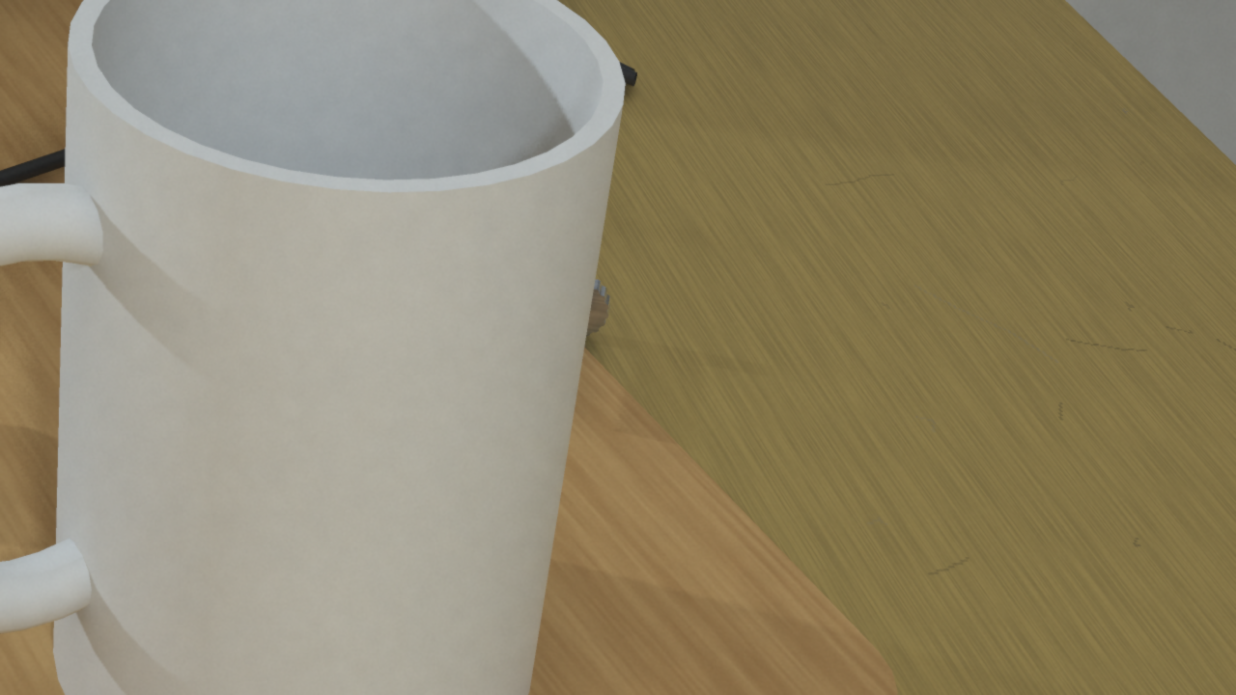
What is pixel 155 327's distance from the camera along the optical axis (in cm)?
31.5

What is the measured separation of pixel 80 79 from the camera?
0.312m

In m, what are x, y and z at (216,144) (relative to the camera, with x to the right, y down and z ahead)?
(-0.059, -0.030, 0.366)

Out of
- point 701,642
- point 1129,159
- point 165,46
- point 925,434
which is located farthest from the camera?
point 1129,159

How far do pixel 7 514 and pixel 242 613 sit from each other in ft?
0.270

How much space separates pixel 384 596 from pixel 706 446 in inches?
4.78

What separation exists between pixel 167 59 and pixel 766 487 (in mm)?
140

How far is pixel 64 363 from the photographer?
0.340 m

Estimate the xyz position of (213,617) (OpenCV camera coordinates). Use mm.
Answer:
(-55, 36, 334)

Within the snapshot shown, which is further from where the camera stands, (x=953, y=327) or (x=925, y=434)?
(x=953, y=327)

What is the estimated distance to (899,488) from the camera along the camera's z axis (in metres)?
0.442

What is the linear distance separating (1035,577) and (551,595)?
0.086 meters

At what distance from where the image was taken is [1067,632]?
413 millimetres

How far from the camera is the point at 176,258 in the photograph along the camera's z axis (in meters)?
0.308

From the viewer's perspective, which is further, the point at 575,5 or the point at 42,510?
the point at 575,5

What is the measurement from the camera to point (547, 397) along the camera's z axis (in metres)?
0.335

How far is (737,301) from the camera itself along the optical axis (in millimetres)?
488

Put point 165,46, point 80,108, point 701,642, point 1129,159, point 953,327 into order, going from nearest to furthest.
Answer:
point 80,108
point 165,46
point 701,642
point 953,327
point 1129,159

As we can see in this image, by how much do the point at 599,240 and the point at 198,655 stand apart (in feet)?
0.259

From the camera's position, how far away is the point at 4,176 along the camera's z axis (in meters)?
0.482

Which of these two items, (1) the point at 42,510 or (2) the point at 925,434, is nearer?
(1) the point at 42,510

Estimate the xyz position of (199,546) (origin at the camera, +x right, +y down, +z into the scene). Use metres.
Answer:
(-0.056, 0.026, 0.329)

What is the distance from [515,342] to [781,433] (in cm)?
13.7
